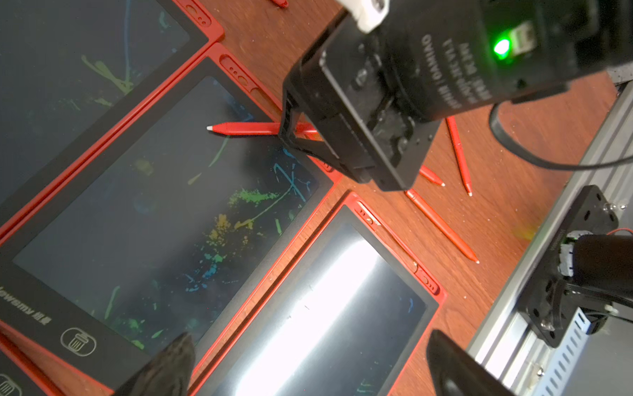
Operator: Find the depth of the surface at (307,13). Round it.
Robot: 21 centimeters
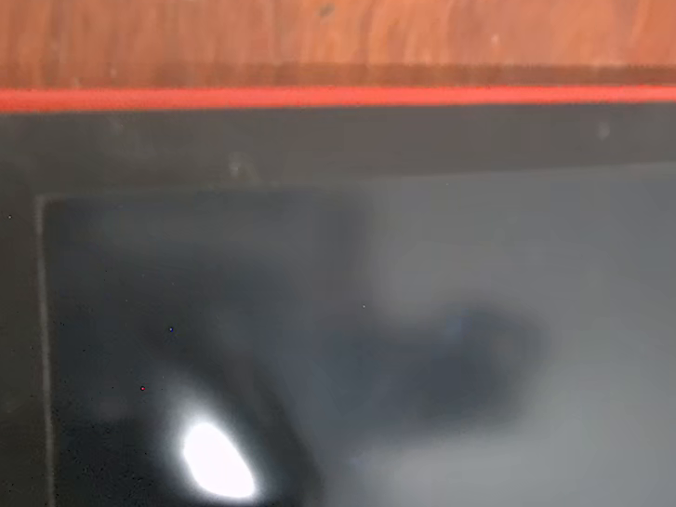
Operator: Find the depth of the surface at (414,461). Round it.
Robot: 12 centimeters
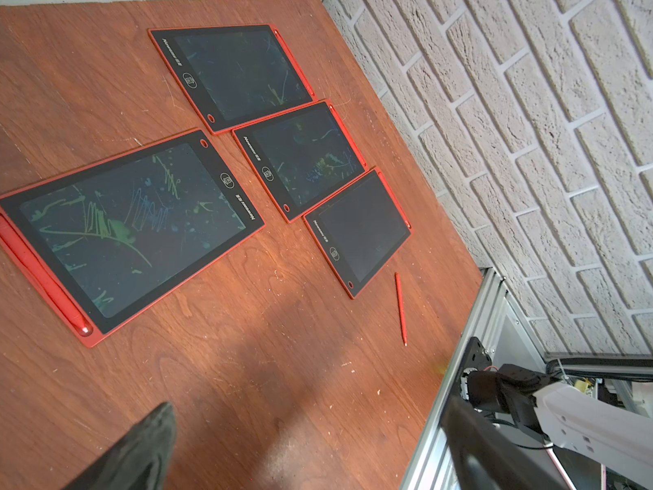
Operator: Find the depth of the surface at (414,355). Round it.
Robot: 46 centimeters
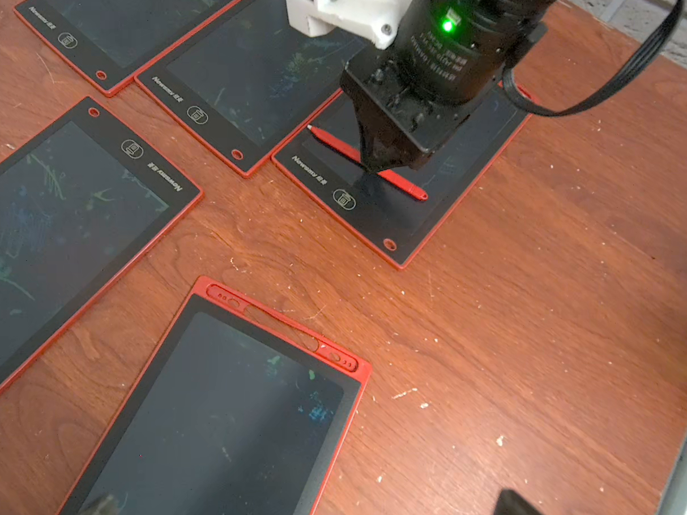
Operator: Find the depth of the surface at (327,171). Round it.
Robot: 32 centimeters
